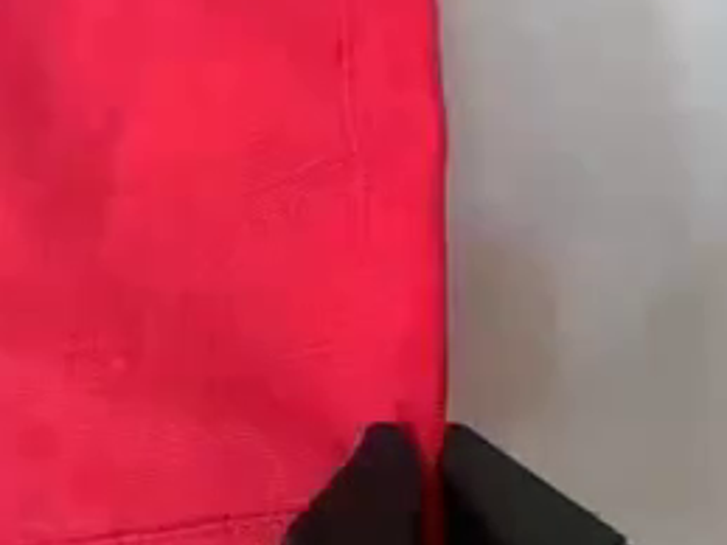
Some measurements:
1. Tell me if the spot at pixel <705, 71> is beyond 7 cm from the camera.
yes
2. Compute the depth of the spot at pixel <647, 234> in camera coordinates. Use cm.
13.9
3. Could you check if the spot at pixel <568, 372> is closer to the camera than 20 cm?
yes
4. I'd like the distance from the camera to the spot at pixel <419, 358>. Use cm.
13.5
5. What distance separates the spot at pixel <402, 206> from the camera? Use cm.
13.6
